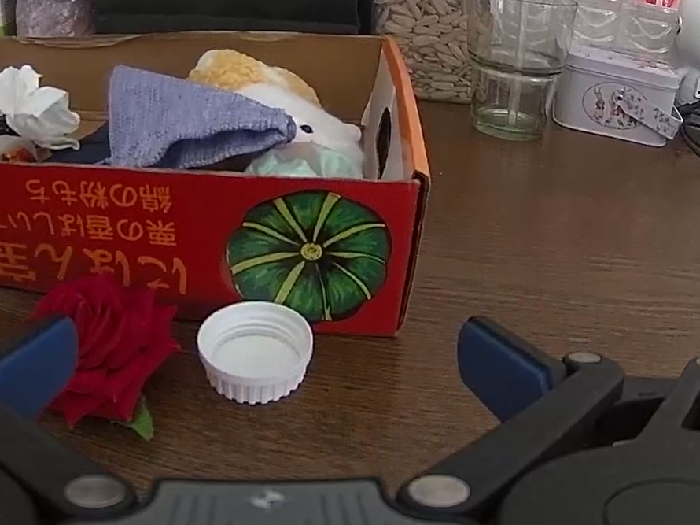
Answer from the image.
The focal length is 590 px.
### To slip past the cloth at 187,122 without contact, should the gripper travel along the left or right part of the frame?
right

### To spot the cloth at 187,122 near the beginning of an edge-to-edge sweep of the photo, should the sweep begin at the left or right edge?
left

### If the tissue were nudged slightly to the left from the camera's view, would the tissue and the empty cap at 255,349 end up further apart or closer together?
further apart

